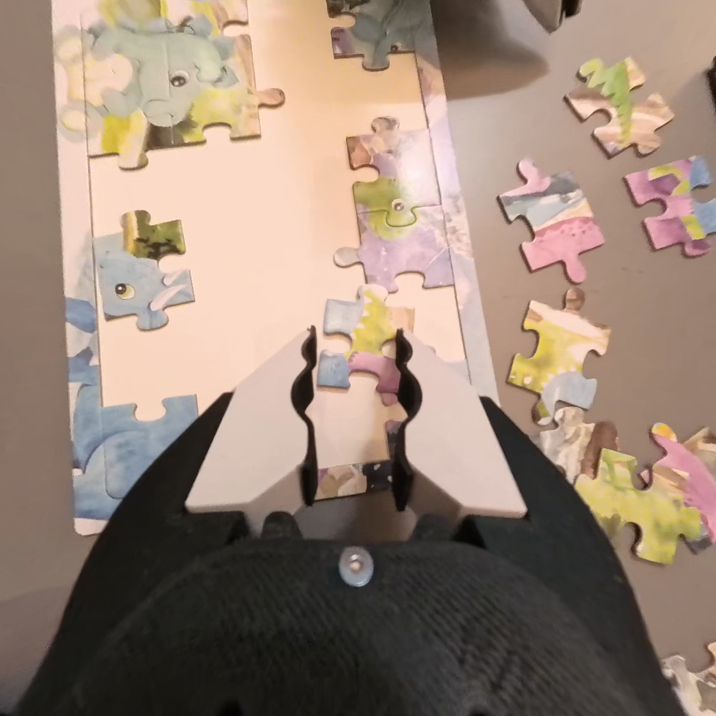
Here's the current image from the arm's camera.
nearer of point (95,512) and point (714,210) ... point (95,512)
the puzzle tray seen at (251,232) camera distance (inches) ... 6.4
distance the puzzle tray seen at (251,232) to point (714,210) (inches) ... 10.2
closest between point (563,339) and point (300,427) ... point (300,427)
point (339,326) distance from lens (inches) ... 6.2
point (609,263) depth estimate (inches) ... 6.6
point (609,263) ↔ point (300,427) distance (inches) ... 7.5
